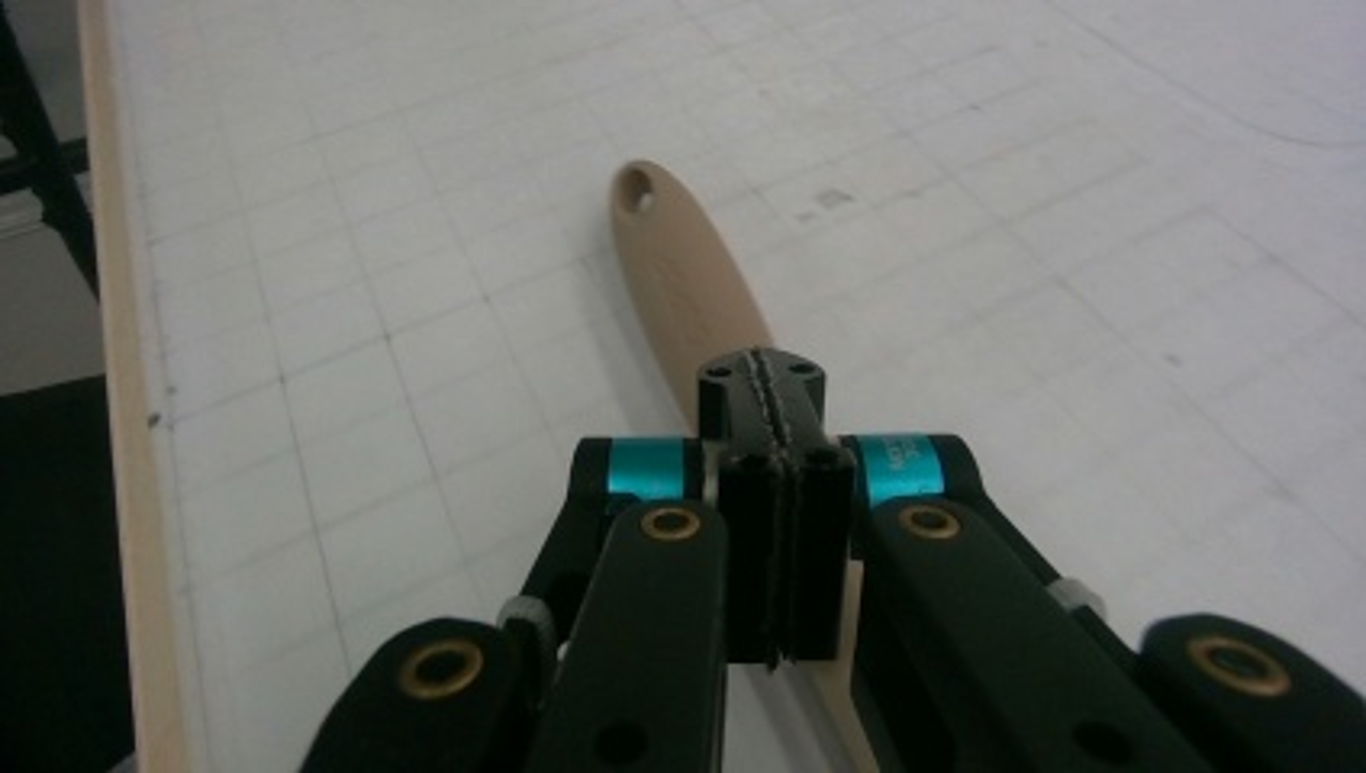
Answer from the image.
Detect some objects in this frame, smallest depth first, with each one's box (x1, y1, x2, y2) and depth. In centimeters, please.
1. wooden spatula: [609, 161, 876, 770]; 14.4 cm
2. black chair: [0, 377, 132, 773]; 19.1 cm

